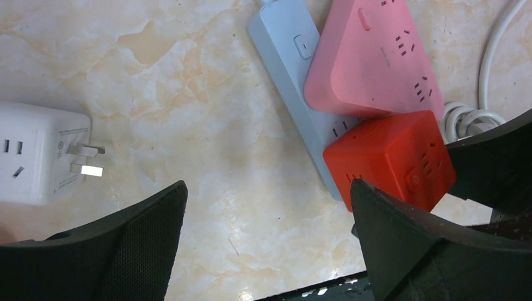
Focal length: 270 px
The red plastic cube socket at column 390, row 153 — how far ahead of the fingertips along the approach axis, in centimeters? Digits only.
2

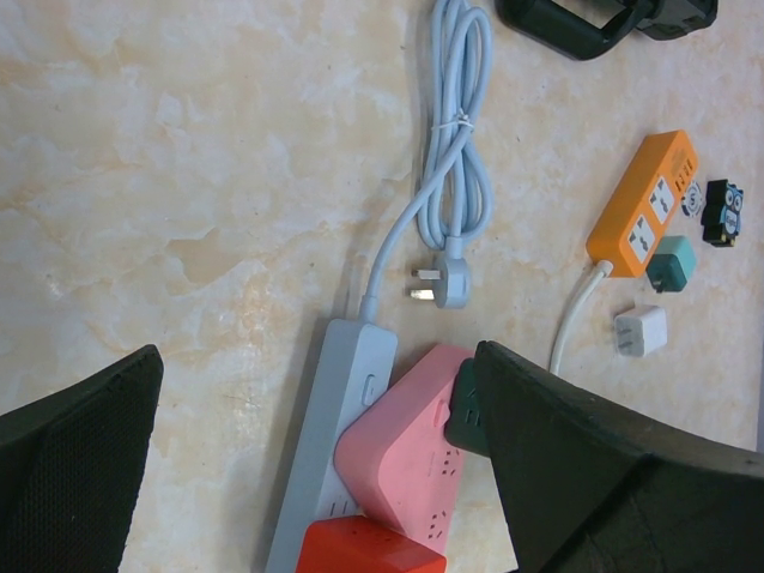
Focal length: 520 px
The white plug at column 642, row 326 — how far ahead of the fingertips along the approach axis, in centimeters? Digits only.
20

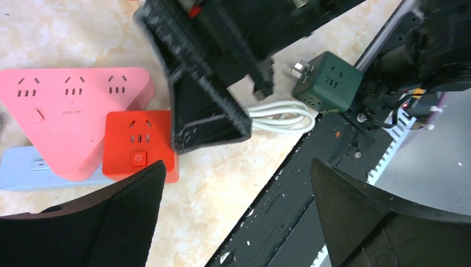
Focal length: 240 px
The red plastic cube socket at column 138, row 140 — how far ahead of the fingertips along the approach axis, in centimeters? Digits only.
5

